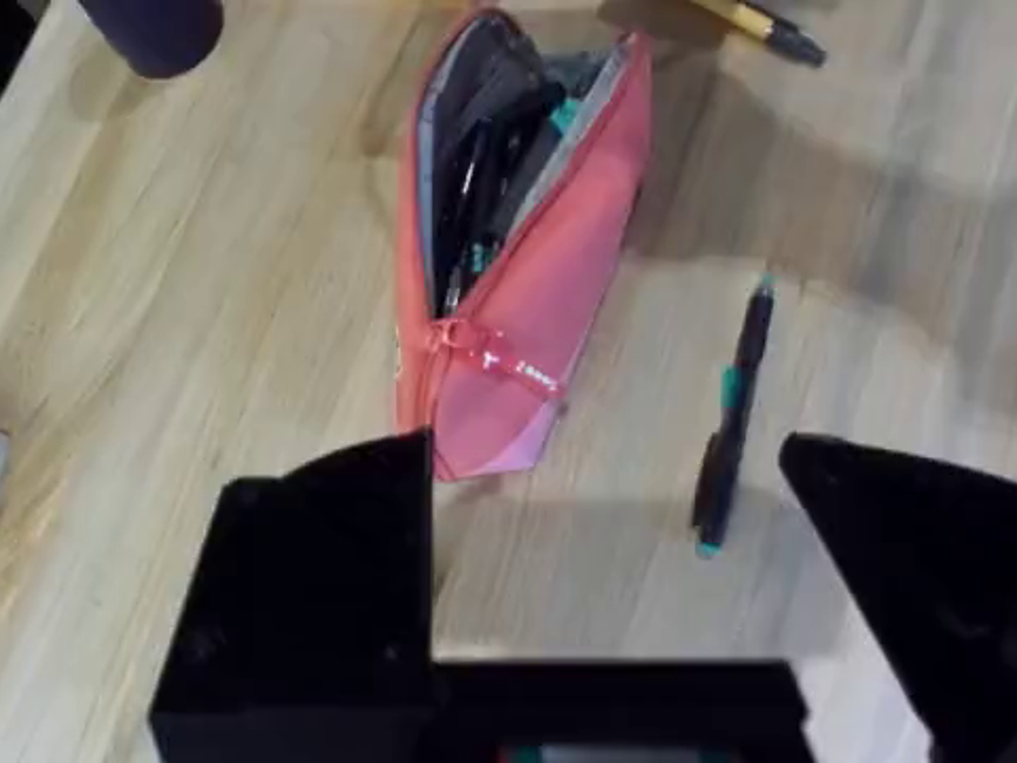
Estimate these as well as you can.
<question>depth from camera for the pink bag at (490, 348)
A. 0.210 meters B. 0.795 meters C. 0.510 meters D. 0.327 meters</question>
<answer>D</answer>
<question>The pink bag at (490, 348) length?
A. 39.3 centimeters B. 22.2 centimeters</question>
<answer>B</answer>
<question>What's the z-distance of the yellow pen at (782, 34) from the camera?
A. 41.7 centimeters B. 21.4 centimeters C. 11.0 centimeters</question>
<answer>A</answer>
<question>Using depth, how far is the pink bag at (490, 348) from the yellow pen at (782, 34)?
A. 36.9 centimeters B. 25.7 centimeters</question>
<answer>B</answer>
